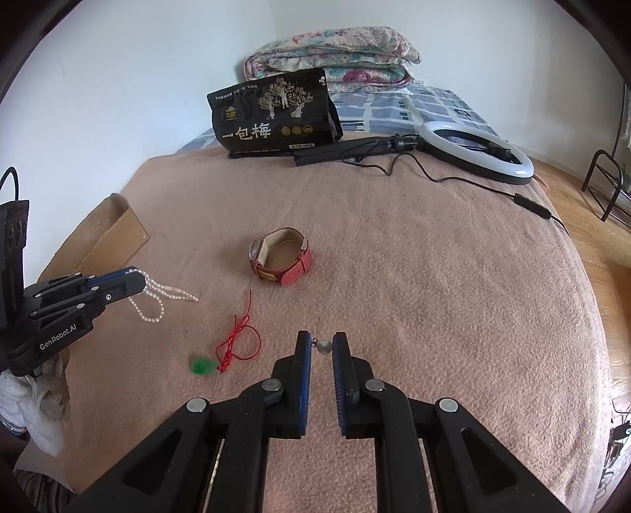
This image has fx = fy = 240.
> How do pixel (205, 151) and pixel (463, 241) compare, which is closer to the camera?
Pixel (463, 241)
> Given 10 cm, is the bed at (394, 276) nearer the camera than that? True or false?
False
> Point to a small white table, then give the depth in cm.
Small white table not visible
